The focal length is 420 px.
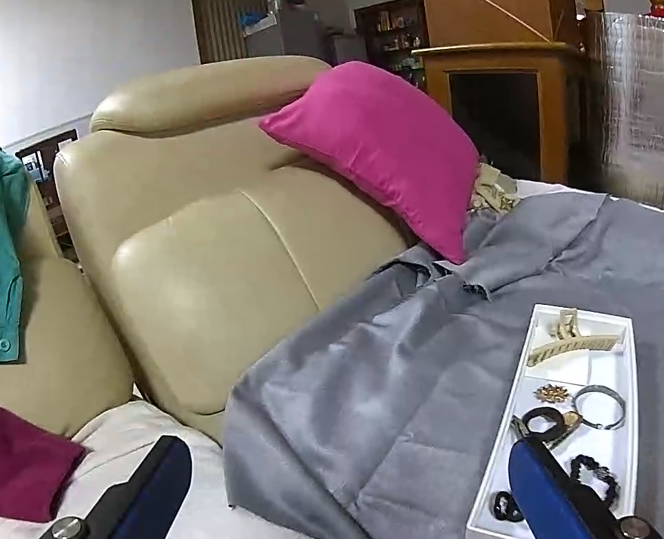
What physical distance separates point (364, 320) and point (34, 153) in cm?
241.5

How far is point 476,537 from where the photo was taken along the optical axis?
264 millimetres

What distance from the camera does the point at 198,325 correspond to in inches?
21.69

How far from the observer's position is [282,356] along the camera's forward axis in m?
0.547

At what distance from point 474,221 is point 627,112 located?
0.712 m

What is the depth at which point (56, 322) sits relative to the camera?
528 mm

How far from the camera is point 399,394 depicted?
1.513ft

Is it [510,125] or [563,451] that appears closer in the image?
[563,451]

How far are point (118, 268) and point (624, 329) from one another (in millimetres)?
695

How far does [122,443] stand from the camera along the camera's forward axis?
1.535 feet

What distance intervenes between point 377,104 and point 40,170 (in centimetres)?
228.7

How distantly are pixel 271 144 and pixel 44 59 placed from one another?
3577 mm

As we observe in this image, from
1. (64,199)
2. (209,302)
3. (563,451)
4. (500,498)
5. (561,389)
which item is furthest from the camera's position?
(64,199)

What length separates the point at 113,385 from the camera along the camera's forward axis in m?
0.567

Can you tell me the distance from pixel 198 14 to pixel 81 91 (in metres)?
1.516

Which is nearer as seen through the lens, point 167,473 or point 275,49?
point 167,473

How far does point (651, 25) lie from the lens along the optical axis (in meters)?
0.753

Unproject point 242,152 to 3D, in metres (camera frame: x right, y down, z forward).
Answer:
(-0.156, -0.208, 0.715)

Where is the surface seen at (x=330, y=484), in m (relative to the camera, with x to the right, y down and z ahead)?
(-0.003, 0.218, 0.390)

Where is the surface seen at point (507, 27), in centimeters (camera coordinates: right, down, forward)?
(44.6, -65.1, 91.1)

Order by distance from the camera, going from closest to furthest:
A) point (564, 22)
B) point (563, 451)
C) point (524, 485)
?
point (524, 485) → point (563, 451) → point (564, 22)

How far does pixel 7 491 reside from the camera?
0.340 metres

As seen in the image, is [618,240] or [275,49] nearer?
[618,240]
